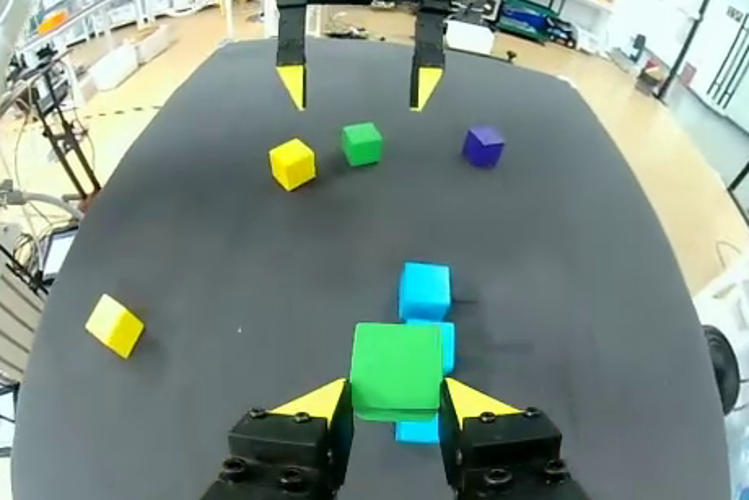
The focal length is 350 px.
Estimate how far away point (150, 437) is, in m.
0.16
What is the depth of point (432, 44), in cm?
23.1
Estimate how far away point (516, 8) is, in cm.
279.1
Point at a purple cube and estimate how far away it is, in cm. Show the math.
Position in the image: (481, 145)
Edge pixels: (464, 142), (502, 152)
Size in pixels = √((502 − 464)² + (152 − 142)²) = 39 px
Real size ≈ 4.1 cm
Distance = focal length × real size / size in pixels = 350 × 4.1 / 39 = 36.8 cm
